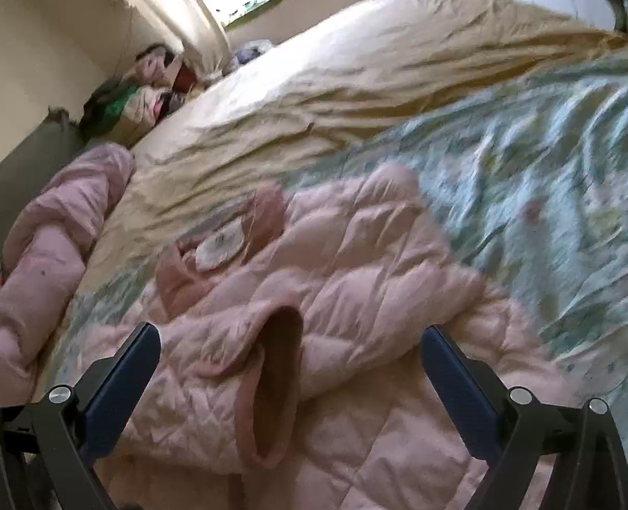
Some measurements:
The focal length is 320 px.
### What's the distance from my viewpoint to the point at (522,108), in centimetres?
33.0 centimetres.

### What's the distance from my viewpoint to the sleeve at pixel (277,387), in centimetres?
24.1 centimetres.

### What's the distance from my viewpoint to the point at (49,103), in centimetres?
157.9 centimetres.

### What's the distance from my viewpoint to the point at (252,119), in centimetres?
78.1 centimetres.

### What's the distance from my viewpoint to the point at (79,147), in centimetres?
155.4 centimetres.

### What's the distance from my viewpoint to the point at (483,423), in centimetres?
6.8 centimetres.

